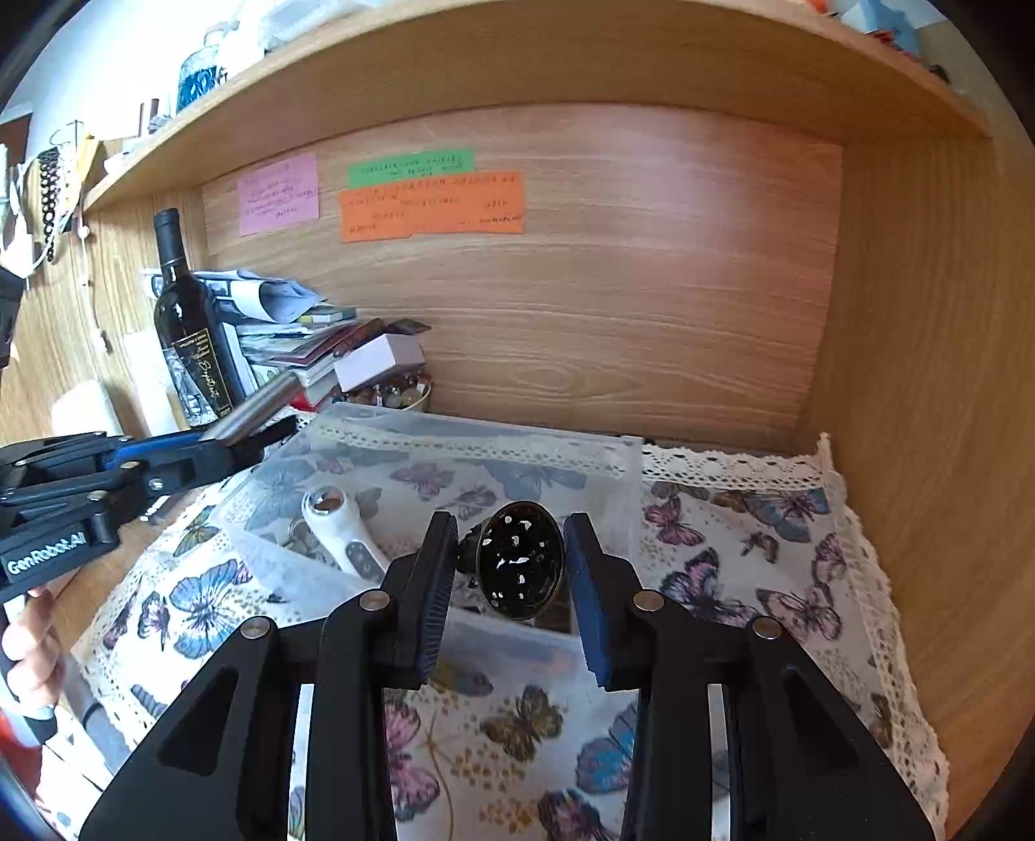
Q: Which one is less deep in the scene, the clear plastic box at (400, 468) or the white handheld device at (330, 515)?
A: The white handheld device
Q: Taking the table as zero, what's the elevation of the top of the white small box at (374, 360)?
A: ~9.6 cm
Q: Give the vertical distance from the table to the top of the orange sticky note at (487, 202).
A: ~24.2 cm
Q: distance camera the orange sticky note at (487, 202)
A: ~33.9 cm
